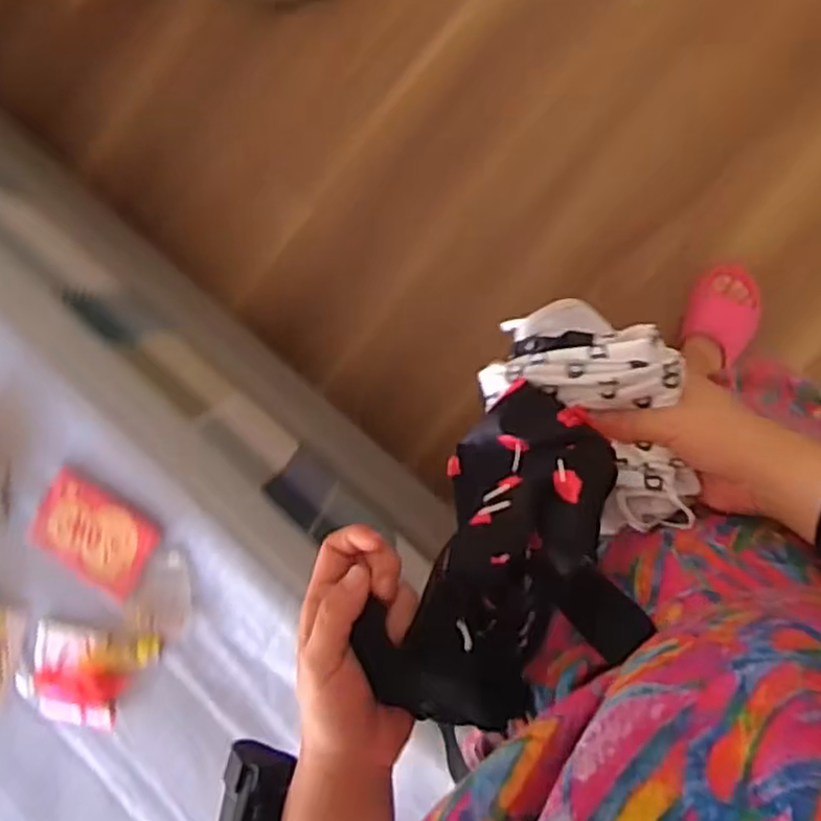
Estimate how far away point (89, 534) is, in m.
0.746
